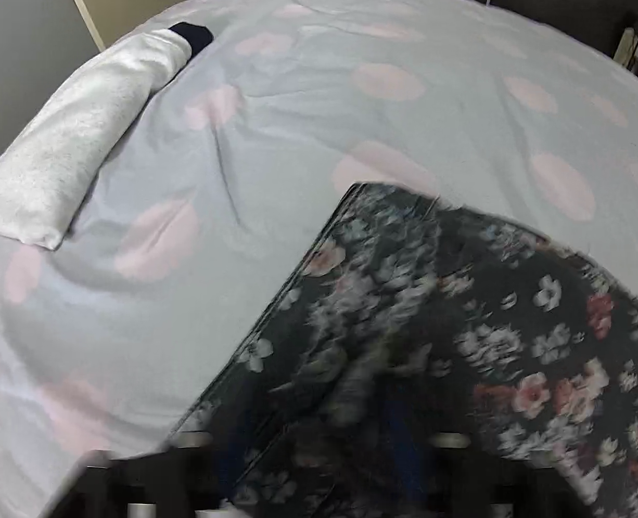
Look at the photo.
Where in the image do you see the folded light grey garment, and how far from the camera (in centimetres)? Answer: (x=75, y=136), 23.0 cm
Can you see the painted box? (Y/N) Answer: N
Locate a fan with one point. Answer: I can't see the fan here.
